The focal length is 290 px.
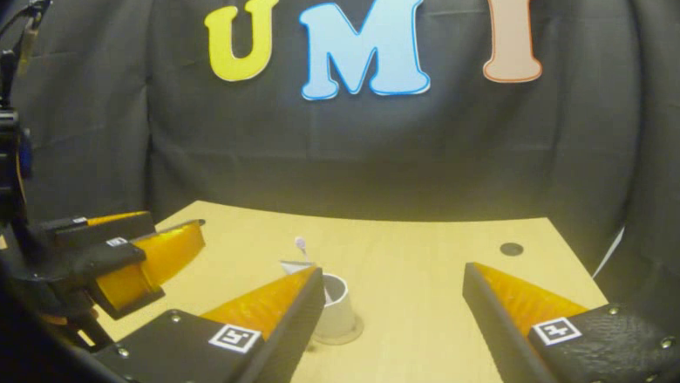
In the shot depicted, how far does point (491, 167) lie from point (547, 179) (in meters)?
0.162

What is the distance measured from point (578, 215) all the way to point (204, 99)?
1.248m

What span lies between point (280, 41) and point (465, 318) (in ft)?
2.918

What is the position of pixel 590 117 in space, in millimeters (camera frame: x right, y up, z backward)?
(594, 178, -446)

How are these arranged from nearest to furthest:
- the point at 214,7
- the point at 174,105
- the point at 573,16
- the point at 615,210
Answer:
the point at 573,16 → the point at 615,210 → the point at 214,7 → the point at 174,105

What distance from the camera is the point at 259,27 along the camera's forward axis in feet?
2.322

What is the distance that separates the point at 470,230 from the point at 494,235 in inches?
2.57

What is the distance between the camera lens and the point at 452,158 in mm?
644

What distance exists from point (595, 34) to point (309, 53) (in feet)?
2.568

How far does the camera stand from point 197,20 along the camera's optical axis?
77.8cm

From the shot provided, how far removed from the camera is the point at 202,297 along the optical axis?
49.7cm

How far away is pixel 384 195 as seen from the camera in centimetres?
75.6

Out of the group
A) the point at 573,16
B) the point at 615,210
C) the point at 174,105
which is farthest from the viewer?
the point at 174,105

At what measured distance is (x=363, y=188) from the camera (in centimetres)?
76.8

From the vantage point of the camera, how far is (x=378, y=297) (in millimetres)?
492

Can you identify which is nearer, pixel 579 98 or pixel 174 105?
pixel 579 98

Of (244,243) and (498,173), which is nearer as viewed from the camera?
(498,173)

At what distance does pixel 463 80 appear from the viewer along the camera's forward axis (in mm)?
552

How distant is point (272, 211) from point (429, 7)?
82.3 centimetres

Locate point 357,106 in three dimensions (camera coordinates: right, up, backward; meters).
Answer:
(0.040, 0.243, -0.684)

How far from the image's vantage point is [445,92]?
579 millimetres

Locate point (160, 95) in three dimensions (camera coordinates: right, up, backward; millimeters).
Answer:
(-790, 407, -949)

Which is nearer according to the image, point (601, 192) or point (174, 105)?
point (601, 192)
